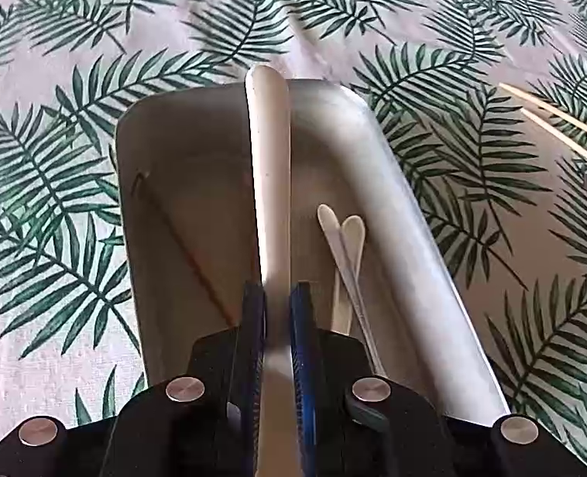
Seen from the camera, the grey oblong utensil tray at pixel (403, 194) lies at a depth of 20.6 cm.
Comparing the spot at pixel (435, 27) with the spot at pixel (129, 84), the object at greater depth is the spot at pixel (435, 27).
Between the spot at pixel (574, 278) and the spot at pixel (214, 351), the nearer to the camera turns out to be the spot at pixel (214, 351).
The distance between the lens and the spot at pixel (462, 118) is 31.5 cm.
